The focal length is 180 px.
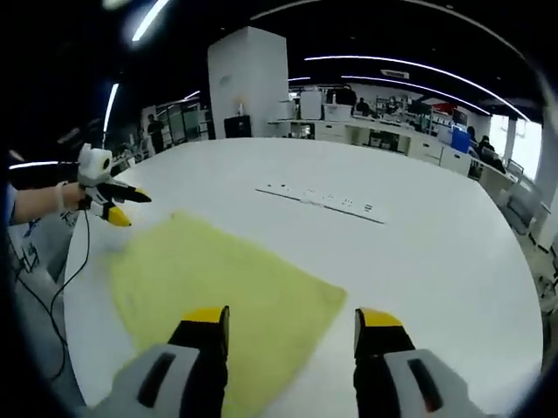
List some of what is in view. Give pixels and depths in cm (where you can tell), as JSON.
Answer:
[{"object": "cable", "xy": [87, 253]}, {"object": "strip", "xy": [323, 200], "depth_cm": 36.0}, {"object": "garment", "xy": [209, 275], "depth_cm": 20.9}]

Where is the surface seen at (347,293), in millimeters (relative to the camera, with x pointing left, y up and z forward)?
(-68, -84, 192)

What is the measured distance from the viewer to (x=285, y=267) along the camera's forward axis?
231mm

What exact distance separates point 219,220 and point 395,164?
1.952 ft

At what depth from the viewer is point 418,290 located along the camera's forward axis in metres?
0.177

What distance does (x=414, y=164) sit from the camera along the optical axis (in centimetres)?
57.6

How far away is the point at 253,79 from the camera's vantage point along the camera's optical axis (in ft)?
6.997

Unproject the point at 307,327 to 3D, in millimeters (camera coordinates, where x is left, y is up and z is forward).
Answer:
(-19, -107, 161)

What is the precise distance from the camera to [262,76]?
7.326ft

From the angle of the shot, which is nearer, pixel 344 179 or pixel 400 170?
pixel 344 179

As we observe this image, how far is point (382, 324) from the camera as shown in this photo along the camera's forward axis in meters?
0.076

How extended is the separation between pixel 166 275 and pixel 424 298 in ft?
1.105

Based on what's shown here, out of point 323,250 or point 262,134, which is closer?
point 323,250

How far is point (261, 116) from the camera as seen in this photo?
8.139 ft

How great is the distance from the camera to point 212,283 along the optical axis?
19.9 centimetres

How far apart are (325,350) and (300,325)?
0.123 feet

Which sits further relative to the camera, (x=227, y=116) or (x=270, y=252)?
(x=227, y=116)

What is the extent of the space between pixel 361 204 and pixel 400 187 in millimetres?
162
